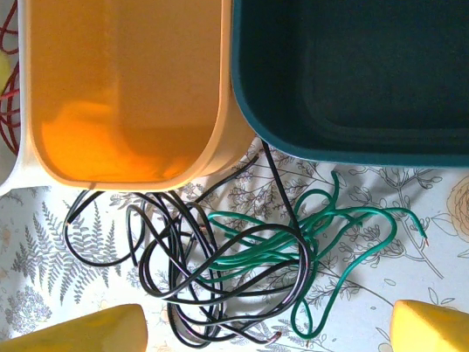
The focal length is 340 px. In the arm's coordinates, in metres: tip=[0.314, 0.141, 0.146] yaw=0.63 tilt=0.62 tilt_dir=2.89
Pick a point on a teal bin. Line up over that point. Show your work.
Teal bin: pixel (379, 72)
Where the gripper would land: (354, 250)
Error right in the picture ≈ 0.019 m
Error up in the picture ≈ 0.107 m
Picture right, in the arm's axes = (cos(yaw), sin(yaw)) = (cos(0.63), sin(0.63)) = (0.808, 0.589)
Picture up, in the arm's axes = (-sin(yaw), cos(yaw)) = (-0.589, 0.808)
Move = error right * picture right + error up * picture up = 0.019 * (0.808, 0.589) + 0.107 * (-0.589, 0.808) = (-0.048, 0.098) m
New position = tip + move = (0.314, 0.141) + (-0.048, 0.098) = (0.266, 0.239) m
Length of the move = sqrt((-0.048)^2 + 0.098^2) = 0.109 m
Lined up before the move (within 0.02 m)? 0.109 >= 0.02, so no
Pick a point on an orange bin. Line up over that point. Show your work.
Orange bin: pixel (131, 110)
Where the gripper would land: (354, 250)
Error right in the picture ≈ -0.177 m
Error up in the picture ≈ 0.108 m
Picture right, in the arm's axes = (cos(yaw), sin(yaw)) = (cos(0.63), sin(0.63)) = (0.808, 0.589)
Picture up, in the arm's axes = (-sin(yaw), cos(yaw)) = (-0.589, 0.808)
Move = error right * picture right + error up * picture up = -0.177 * (0.808, 0.589) + 0.108 * (-0.589, 0.808) = (-0.207, -0.017) m
New position = tip + move = (0.314, 0.141) + (-0.207, -0.017) = (0.107, 0.124) m
Length of the move = sqrt((-0.207)^2 + (-0.017)^2) = 0.208 m
Lined up before the move (within 0.02 m)? 0.208 >= 0.02, so no
